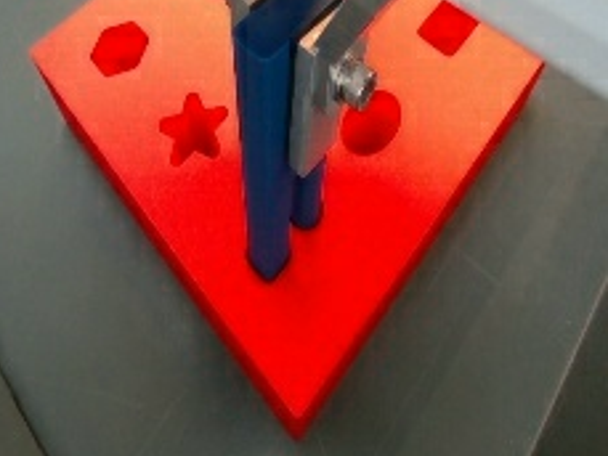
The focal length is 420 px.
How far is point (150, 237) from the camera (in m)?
0.250
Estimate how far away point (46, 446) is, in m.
0.212
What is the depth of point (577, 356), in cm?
21.1
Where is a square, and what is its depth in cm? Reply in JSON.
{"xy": [450, 30], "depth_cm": 24.9}
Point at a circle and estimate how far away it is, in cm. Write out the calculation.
Pixel: (367, 120)
Opposite edges: (343, 145), (400, 105)
Size in the image = √((400 − 343)² + (145 − 105)²) = 70 px
Physical size ≈ 3.6 cm
Distance = focal length × physical size ÷ size in the image = 420 × 3.6 ÷ 70 = 21.6 cm
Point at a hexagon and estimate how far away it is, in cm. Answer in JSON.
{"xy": [120, 49], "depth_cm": 26.3}
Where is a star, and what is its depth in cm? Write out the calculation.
Pixel: (189, 125)
Opposite edges: (164, 134), (223, 120)
Size in the image = √((223 − 164)² + (134 − 120)²) = 61 px
Physical size ≈ 3.2 cm
Distance = focal length × physical size ÷ size in the image = 420 × 3.2 ÷ 61 = 22.0 cm
